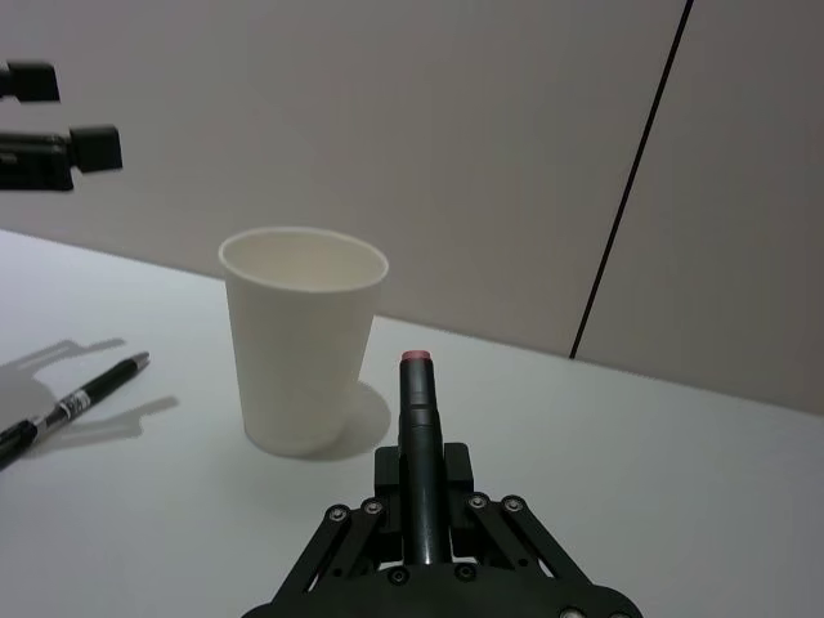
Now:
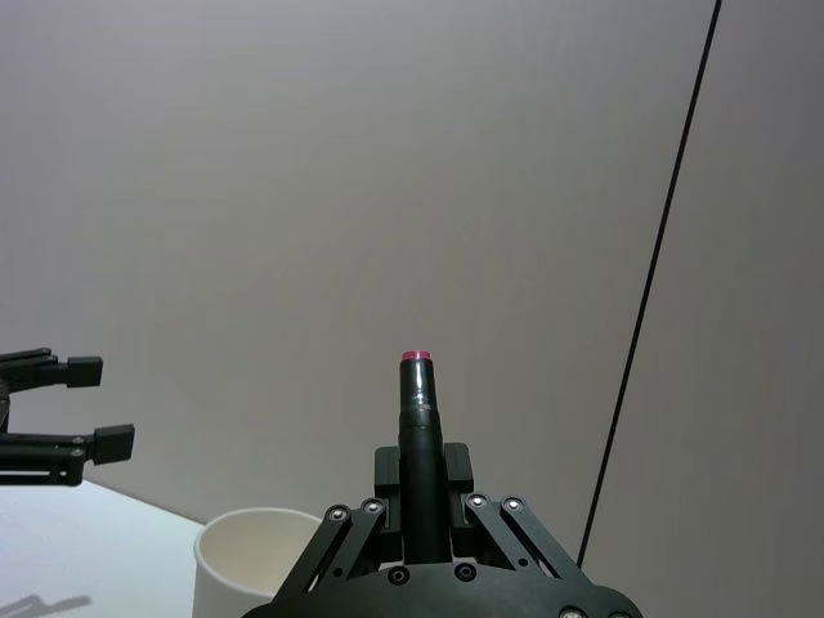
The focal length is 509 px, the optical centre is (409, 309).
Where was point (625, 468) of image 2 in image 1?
[654, 169]
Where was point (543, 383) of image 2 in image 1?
[571, 80]
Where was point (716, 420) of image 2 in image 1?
[763, 104]
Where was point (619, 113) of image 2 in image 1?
out of view
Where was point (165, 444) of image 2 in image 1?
[156, 202]
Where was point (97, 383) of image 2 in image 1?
[56, 97]
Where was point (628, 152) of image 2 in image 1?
out of view
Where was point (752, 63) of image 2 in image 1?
out of view
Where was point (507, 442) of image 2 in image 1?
[529, 154]
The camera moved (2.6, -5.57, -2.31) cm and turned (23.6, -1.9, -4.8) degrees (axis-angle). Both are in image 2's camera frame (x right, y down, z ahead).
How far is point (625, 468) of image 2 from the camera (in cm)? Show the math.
Same point in image 1: (654, 169)
Lens distortion: small
Without the rotation = (654, 169) rotated by (-23.6, 1.9, 4.8) degrees = (673, 403)
Disparity in y = 403 − 468 = -65 px
Pixels from centre = 403 − 309 = 94 px
Depth = (focal length × move down − pixels from centre × move ahead) ÷ disparity = (509 × (-5.57) − 94 × (-2.31)) ÷ (-65) = (-2835.13 − (-217.14)) ÷ (-65) = -2617.99 ÷ (-65) = 40.3 cm
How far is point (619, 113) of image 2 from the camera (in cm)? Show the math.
Same point in image 1: out of view, so can't triangulate
Estimated depth ≈ 39.4 cm
